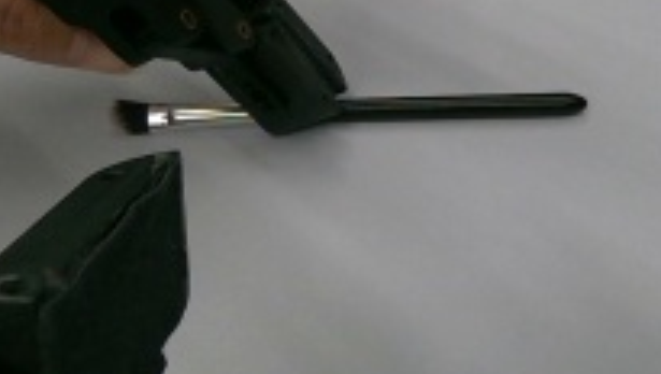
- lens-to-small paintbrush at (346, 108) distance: 0.23 meters
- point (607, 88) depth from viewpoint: 0.22 meters
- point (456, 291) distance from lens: 0.19 meters
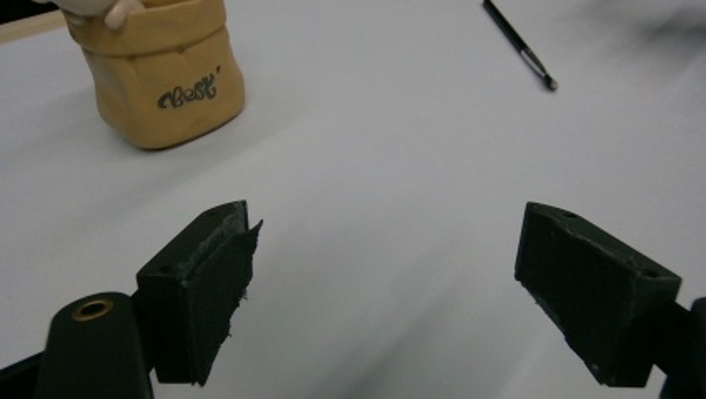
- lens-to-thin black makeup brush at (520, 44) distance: 0.31 meters
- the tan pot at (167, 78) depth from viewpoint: 0.19 meters
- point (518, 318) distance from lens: 0.16 meters
